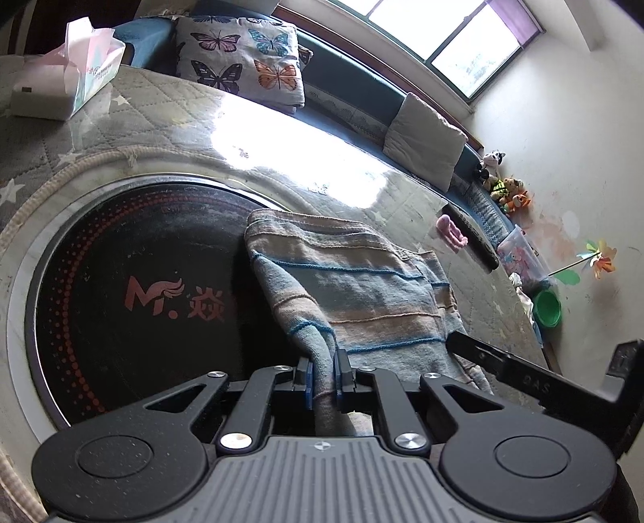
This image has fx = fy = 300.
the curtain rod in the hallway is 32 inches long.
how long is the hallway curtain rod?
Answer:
it's 32 inches long.
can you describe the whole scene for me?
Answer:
a black gripper is reaching over a table with a shiny clear cover, and a striped cloth is between its jaws. the table has a round black panel in it and a tissue box at one side. behind it there's a blue sofa with cushions, a window, and some soft toys by the wall.
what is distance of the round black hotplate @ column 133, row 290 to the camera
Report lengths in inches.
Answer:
approximately 5.9 inches
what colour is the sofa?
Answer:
dark blue
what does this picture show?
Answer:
a gripper's view of a striped cloth on a covered table in a room with a sofa and a window.
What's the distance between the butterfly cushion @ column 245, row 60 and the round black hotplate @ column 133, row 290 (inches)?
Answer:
approximately 50.4 inches
